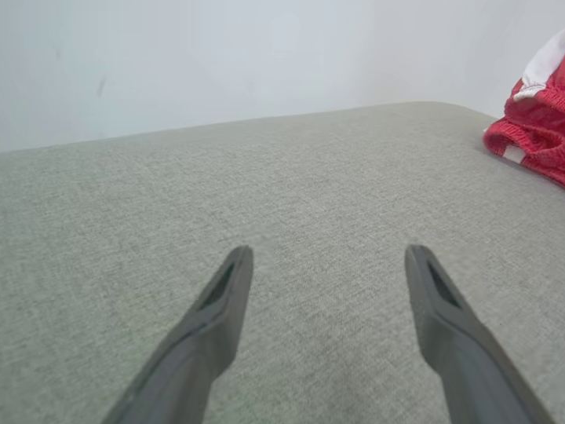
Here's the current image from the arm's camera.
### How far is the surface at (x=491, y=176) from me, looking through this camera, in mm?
285

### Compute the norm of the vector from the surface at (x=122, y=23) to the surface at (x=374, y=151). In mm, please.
287

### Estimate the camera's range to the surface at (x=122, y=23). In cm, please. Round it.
40

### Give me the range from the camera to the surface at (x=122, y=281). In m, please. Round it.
0.14

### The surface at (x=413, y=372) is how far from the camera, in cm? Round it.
12

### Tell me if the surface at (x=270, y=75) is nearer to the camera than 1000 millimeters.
yes

